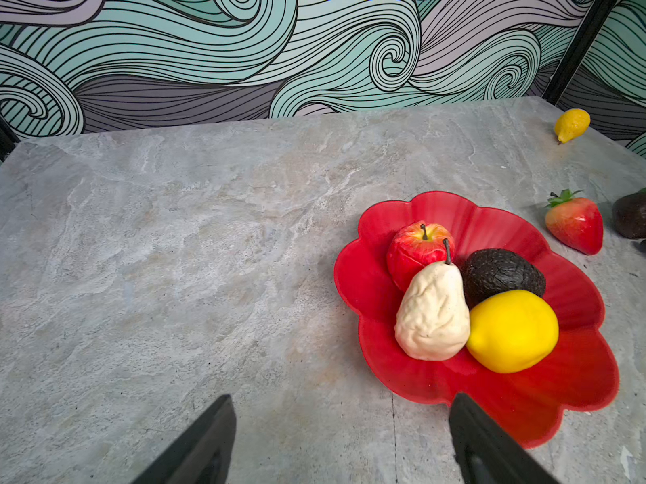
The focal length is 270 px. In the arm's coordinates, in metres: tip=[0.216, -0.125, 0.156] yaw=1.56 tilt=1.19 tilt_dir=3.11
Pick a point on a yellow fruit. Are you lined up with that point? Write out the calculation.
Yellow fruit: at (513, 336)
Spot straight below the gripper: (328, 461)
Error right in the picture ≈ 0.148 m
Error up in the picture ≈ 0.072 m
Picture right, in the arm's axes = (cos(yaw), sin(yaw)) = (cos(1.56), sin(1.56)) = (0.011, 1.000)
Picture up, in the arm's axes = (-sin(yaw), cos(yaw)) = (-1.000, 0.011)
Move = error right × picture right + error up × picture up = 0.148 × (0.011, 1.000) + 0.072 × (-1.000, 0.011) = (-0.070, 0.149) m
Goal = tip + move = (0.216, -0.125) + (-0.070, 0.149) = (0.146, 0.024) m
Length of the move = √((-0.070)² + 0.149²) = 0.165 m
Lined up (within 0.02 m)? 0.165 ≥ 0.02, so no
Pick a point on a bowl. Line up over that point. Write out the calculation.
Bowl: at (572, 380)
Spot straight below the gripper: (328, 461)
Error right in the picture ≈ 0.199 m
Error up in the picture ≈ 0.046 m
Picture right, in the arm's axes = (cos(yaw), sin(yaw)) = (cos(1.56), sin(1.56)) = (0.011, 1.000)
Picture up, in the arm's axes = (-sin(yaw), cos(yaw)) = (-1.000, 0.011)
Move = error right × picture right + error up × picture up = 0.199 × (0.011, 1.000) + 0.046 × (-1.000, 0.011) = (-0.044, 0.200) m
Goal = tip + move = (0.216, -0.125) + (-0.044, 0.200) = (0.172, 0.075) m
Length of the move = √((-0.044)² + 0.200²) = 0.205 m
Lined up before moving (within 0.02 m)? 0.205 ≥ 0.02, so no
